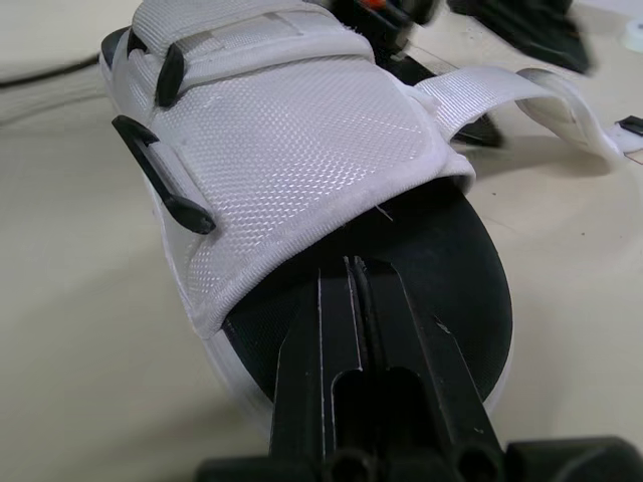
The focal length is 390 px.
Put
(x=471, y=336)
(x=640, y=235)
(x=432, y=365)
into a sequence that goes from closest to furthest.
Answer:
1. (x=432, y=365)
2. (x=471, y=336)
3. (x=640, y=235)

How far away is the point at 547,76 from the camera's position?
0.17 metres

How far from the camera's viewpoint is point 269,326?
0.09 m

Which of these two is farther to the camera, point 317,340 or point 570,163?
point 570,163

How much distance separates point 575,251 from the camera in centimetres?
15.2

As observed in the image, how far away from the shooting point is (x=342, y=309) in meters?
0.07

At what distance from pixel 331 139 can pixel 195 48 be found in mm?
49

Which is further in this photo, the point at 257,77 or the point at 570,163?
the point at 570,163

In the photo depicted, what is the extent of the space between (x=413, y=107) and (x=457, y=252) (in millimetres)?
44

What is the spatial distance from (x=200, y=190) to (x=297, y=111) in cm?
3.1

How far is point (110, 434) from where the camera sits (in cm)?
9.8

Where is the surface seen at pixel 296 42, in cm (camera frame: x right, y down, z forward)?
(-0.7, -5.7, 11.2)

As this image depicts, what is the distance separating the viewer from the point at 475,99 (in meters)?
0.14

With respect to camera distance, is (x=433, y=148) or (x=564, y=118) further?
(x=564, y=118)

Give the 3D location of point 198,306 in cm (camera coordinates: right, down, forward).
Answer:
(-2.8, 1.5, 9.1)

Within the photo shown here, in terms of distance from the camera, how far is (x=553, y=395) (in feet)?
0.36

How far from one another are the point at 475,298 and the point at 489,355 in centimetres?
1.5

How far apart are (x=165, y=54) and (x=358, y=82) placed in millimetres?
57

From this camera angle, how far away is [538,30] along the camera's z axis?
16.5cm

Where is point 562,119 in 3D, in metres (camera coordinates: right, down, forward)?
(0.114, -0.057, 0.182)

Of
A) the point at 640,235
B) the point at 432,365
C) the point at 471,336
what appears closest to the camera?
the point at 432,365

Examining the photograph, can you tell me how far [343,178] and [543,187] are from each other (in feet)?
0.43

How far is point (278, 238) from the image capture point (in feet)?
0.28
